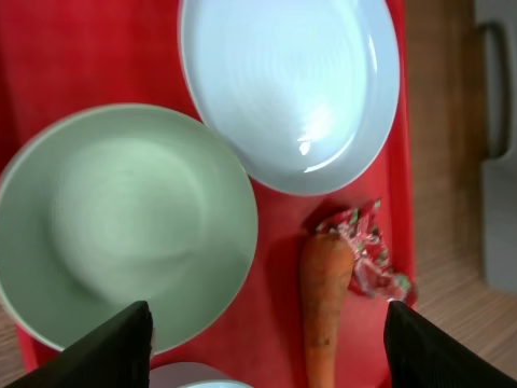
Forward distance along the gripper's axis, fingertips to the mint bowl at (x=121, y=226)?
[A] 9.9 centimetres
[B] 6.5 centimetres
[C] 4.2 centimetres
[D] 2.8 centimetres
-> A
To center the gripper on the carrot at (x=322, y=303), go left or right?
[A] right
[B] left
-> A
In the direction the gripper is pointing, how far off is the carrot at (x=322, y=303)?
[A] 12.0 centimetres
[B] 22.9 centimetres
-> A
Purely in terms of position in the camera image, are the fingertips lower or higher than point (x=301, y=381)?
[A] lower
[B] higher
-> B
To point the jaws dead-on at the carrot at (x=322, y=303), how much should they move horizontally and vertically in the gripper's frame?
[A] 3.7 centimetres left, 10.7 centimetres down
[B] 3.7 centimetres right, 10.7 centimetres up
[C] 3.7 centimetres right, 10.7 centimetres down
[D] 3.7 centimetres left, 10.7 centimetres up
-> C
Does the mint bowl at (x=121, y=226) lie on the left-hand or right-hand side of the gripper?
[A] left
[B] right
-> A
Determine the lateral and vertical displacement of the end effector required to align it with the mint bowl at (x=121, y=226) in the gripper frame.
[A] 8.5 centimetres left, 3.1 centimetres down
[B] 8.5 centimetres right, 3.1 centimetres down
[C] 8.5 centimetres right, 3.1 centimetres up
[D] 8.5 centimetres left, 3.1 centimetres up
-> A
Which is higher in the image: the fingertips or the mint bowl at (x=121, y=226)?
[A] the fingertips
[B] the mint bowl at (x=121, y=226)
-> B
